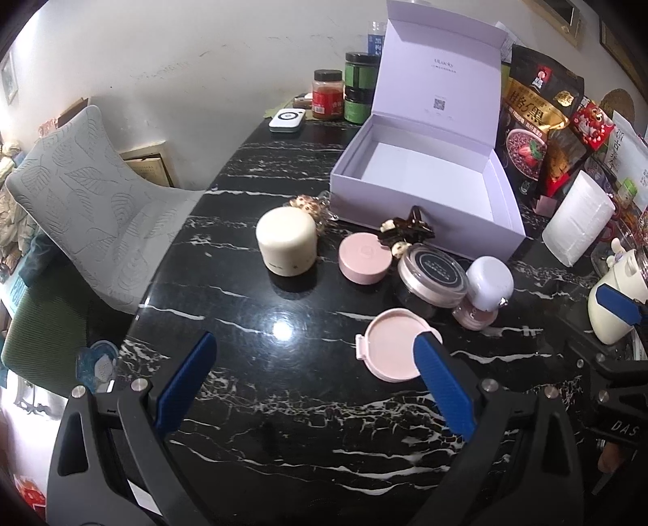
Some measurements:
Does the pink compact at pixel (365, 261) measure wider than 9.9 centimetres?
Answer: No.
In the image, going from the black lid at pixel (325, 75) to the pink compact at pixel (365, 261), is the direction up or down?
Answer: Down.
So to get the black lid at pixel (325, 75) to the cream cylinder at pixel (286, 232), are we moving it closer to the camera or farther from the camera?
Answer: Closer.
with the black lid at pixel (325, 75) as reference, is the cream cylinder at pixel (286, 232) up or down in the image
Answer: Down.
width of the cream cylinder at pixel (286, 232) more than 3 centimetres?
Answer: Yes.
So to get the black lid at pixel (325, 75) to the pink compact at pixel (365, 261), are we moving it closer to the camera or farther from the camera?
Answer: Closer.
